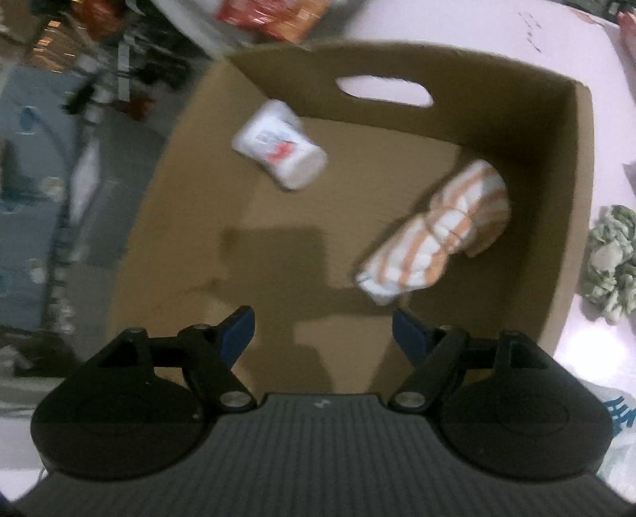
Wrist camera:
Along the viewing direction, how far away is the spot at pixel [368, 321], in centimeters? 24.6 cm
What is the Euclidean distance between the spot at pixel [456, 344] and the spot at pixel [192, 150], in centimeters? 23.3 cm
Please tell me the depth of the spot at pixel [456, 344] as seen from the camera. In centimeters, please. 7.8 cm
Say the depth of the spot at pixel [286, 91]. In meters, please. 0.255 m
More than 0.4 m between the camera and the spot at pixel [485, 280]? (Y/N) N
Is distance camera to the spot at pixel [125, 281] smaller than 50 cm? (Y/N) Y
